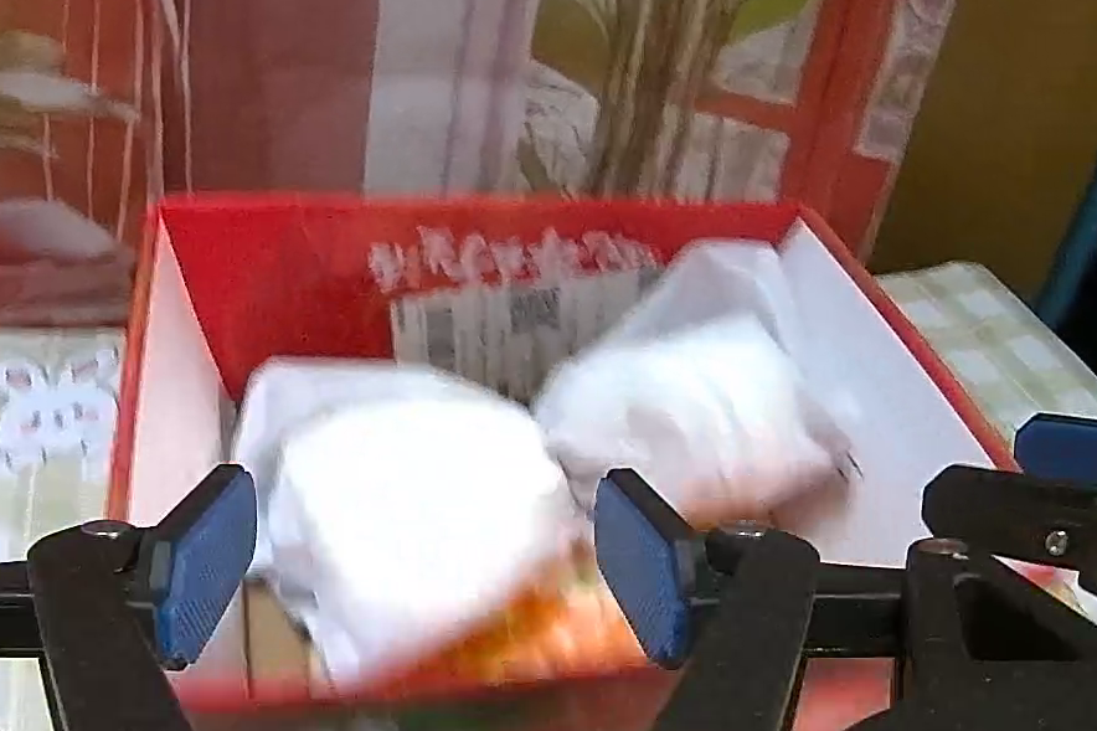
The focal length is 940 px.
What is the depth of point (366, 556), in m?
0.301
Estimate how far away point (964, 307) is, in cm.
60.1
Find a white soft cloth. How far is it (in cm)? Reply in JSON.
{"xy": [413, 516], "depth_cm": 30.6}
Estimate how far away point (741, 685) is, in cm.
6.9
